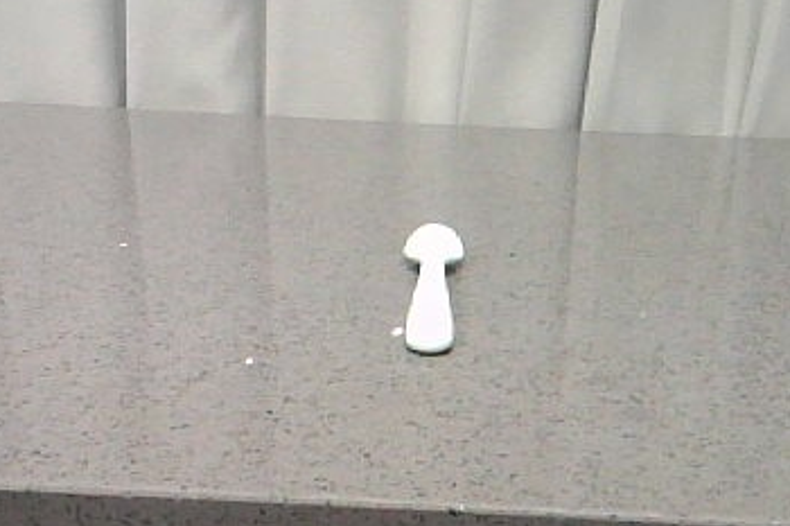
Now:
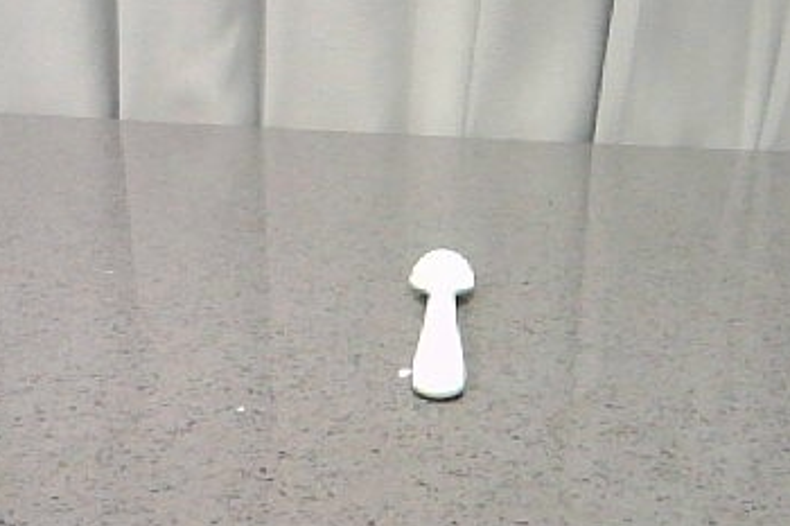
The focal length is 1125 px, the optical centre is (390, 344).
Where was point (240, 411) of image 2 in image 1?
[248, 364]
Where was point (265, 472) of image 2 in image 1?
[271, 414]
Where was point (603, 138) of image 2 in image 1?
[590, 126]
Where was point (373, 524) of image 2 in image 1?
[368, 456]
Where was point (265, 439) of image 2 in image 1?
[271, 386]
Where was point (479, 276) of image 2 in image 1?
[469, 248]
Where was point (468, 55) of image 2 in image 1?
[461, 46]
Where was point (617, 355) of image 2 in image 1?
[594, 317]
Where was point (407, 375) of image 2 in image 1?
[400, 334]
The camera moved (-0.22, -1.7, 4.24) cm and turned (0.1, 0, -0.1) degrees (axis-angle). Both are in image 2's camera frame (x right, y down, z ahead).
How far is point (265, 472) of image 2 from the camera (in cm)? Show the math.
In image 1: (271, 414)
Lens distortion: small
With the camera's turn undone = (271, 414) rotated by (-0.1, 0, 0.1) degrees = (271, 416)
Parallax in y = 416 - 472 = -56 px
Pixels from centre = 416 - 344 = 72 px
Depth = (focal length · move down - pixels from centre · move ahead) / parallax = (1125 · (-1.7) - 72 · 4.24) / (-56) = (-1912.5 - 305.28) / (-56) = -2217.78 / (-56) = 39.6 cm
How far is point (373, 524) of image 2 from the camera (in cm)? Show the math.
In image 1: (368, 456)
Lens distortion: small
With the camera's turn undone = (368, 456) rotated by (-0.1, 0, 0.1) degrees = (368, 458)
Parallax in y = 458 - 524 = -66 px
Pixels from centre = 458 - 344 = 114 px
Depth = (focal length · move down - pixels from centre · move ahead) / parallax = (1125 · (-1.7) - 114 · 4.24) / (-66) = (-1912.5 - 483.36) / (-66) = -2395.86 / (-66) = 36.3 cm
